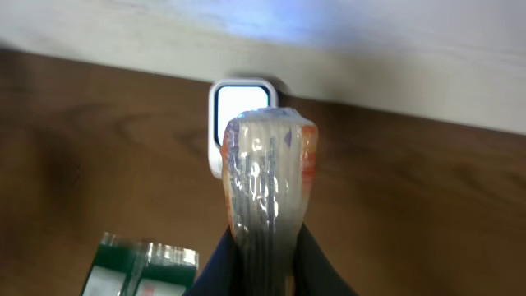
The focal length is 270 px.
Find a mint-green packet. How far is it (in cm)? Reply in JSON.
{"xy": [137, 268], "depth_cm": 34.8}
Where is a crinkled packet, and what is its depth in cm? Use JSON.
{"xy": [271, 136], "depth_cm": 7.2}
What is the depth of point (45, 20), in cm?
38.3
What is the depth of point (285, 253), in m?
0.070
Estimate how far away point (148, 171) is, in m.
0.399
